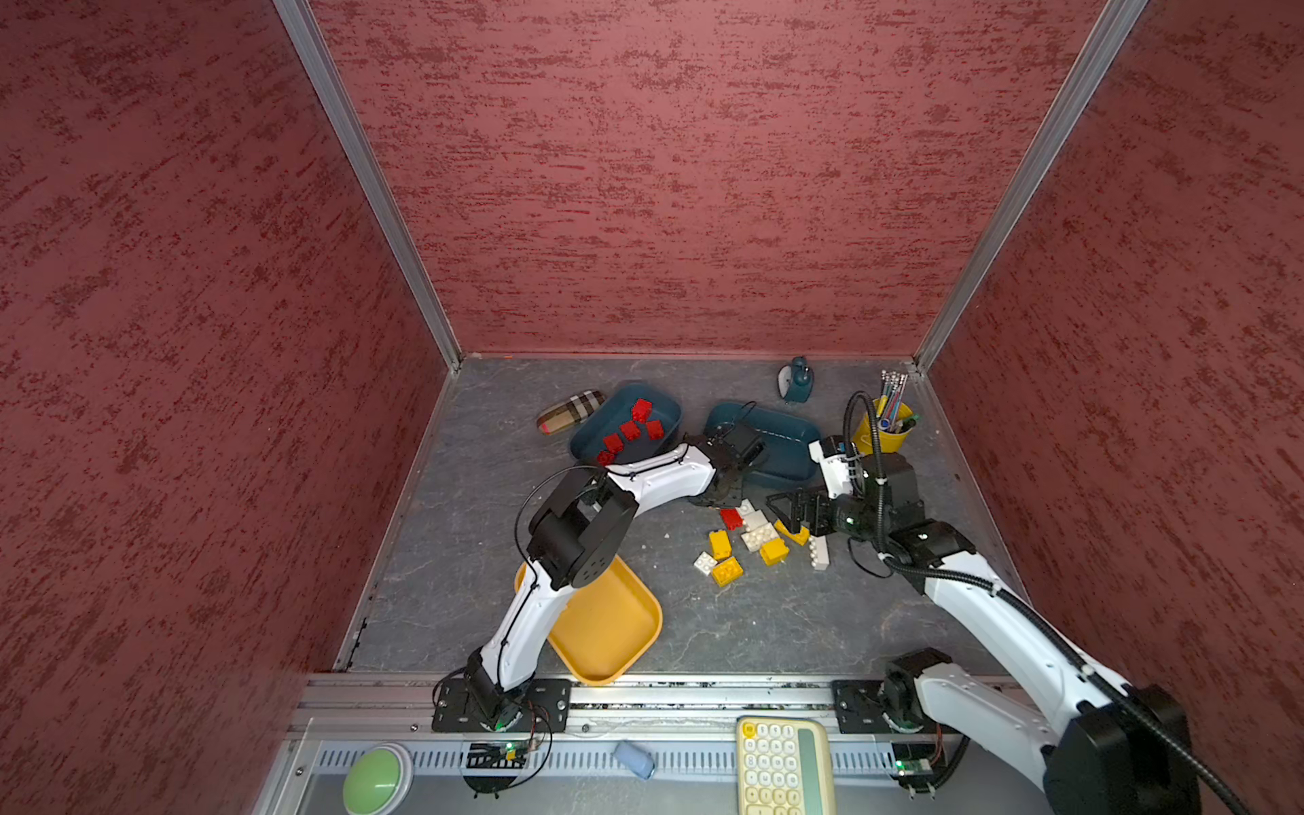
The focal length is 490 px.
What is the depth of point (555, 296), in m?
1.137
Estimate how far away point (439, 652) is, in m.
0.801
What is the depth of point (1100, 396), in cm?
77.6
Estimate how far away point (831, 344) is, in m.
1.265
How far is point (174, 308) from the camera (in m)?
0.560
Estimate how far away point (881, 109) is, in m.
0.837
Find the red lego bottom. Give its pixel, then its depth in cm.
(642, 409), 109.8 cm
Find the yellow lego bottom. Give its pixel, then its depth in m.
(726, 572), 0.888 m
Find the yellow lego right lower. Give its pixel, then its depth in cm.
(775, 551), 89.9 cm
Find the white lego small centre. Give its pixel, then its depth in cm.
(705, 562), 89.5 cm
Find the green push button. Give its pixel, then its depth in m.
(375, 771), 0.686 m
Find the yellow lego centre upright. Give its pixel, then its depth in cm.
(720, 544), 90.0 cm
